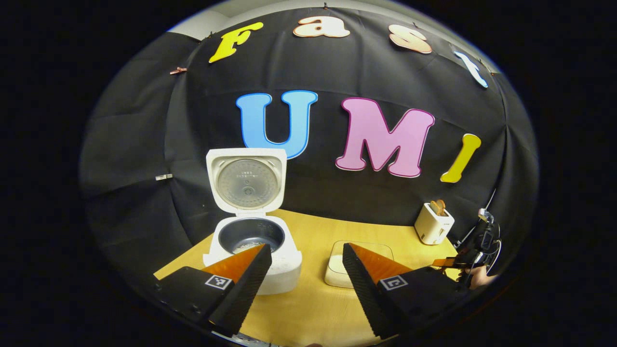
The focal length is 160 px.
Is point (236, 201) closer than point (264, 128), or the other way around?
point (236, 201)

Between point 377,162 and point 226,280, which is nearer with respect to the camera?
point 226,280

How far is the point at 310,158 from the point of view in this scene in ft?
1.943

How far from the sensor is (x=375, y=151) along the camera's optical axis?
0.520 meters

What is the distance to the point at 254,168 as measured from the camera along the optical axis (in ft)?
1.400

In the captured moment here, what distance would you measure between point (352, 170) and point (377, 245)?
329mm

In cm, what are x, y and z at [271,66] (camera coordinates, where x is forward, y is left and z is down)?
(43.3, 14.3, -49.2)

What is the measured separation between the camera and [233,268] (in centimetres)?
8.8

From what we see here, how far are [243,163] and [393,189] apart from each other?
22.69 inches

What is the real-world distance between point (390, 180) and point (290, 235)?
45.0cm

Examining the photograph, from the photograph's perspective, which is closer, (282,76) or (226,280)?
(226,280)

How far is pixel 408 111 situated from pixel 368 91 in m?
0.165

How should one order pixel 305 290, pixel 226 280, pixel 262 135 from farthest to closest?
pixel 262 135, pixel 305 290, pixel 226 280

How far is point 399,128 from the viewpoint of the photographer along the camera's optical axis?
1.496 ft

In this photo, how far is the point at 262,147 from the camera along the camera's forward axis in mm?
597

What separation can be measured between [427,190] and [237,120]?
898 mm

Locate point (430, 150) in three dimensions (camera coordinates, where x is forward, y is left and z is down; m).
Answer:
(0.458, -0.474, -0.125)

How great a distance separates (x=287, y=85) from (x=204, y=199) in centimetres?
78.2

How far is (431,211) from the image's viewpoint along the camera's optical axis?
52.7cm

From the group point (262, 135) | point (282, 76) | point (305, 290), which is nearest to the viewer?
point (305, 290)

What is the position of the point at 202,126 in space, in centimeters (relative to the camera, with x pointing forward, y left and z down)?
(59.7, 52.4, -29.5)

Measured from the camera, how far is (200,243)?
45.4cm

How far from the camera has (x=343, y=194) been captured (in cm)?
64.9
